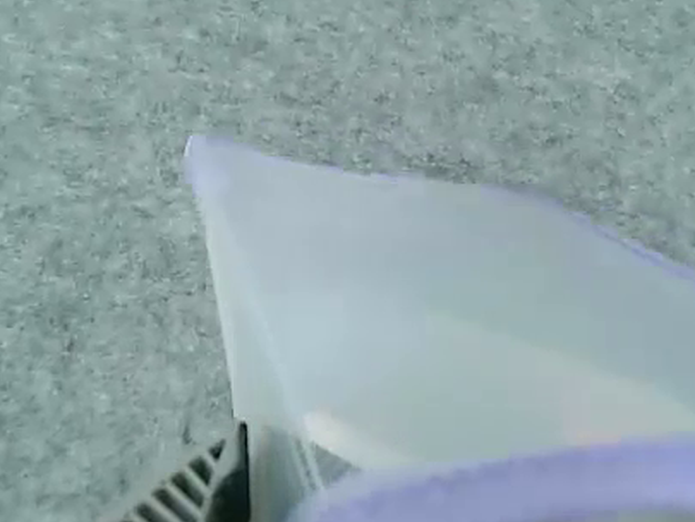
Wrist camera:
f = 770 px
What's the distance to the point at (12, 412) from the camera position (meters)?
0.252
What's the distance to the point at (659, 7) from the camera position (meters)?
0.351
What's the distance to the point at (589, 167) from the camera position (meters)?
0.317
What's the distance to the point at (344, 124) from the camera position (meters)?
0.309
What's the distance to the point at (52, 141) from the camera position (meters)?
0.289
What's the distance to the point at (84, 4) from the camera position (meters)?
0.311
